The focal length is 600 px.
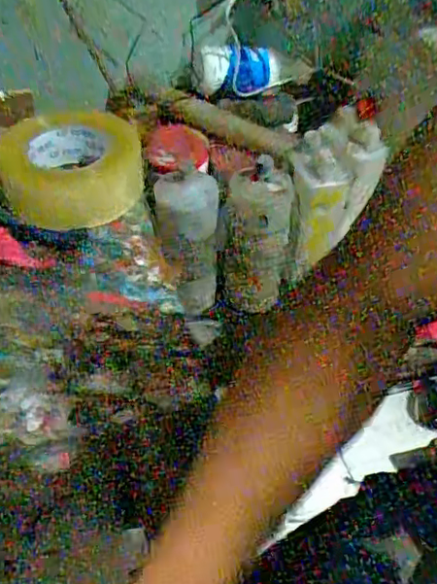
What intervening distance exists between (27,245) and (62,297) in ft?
0.25

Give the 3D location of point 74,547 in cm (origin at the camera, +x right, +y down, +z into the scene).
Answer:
(-9.1, 16.1, 36.8)

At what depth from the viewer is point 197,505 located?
0.38m

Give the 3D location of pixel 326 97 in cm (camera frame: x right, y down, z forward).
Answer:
(17.4, -31.3, 98.7)

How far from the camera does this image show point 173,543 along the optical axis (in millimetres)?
372

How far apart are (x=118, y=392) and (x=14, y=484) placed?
0.10 metres

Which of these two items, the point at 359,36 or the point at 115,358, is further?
the point at 359,36

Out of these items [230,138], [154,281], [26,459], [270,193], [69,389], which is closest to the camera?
[26,459]

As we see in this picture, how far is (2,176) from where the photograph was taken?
644 millimetres

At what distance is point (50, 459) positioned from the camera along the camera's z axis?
406 mm

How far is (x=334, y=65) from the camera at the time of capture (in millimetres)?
974

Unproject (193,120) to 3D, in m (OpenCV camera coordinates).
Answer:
(-0.038, -0.256, 0.906)

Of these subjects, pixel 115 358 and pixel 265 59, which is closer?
pixel 115 358

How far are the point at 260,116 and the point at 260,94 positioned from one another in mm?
39

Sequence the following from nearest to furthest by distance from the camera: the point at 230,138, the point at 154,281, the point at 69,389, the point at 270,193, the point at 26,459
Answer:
the point at 26,459 → the point at 69,389 → the point at 154,281 → the point at 270,193 → the point at 230,138

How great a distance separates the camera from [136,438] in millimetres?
422

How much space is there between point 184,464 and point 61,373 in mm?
125

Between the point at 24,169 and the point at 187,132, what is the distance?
0.32 m

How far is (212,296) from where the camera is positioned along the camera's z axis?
50.7 cm

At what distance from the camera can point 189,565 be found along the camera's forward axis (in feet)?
1.20

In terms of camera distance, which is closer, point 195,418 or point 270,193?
point 195,418

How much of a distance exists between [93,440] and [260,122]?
67.4 centimetres

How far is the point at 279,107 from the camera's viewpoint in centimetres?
96.5
